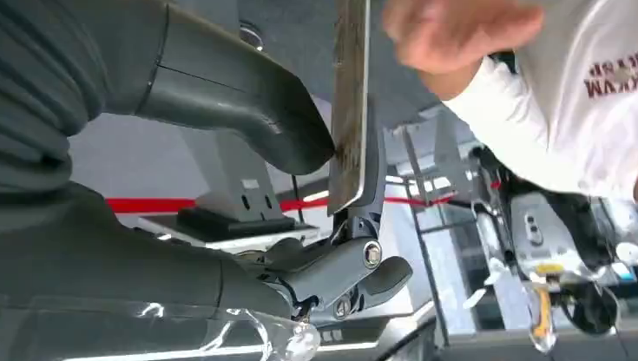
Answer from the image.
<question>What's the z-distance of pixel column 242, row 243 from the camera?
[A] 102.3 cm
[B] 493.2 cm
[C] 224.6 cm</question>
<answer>A</answer>
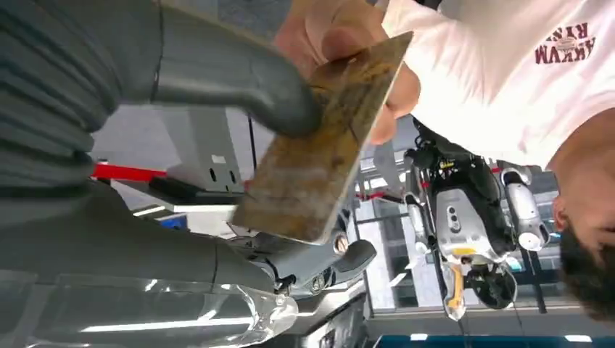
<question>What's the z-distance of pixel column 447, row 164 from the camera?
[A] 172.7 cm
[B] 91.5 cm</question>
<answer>A</answer>
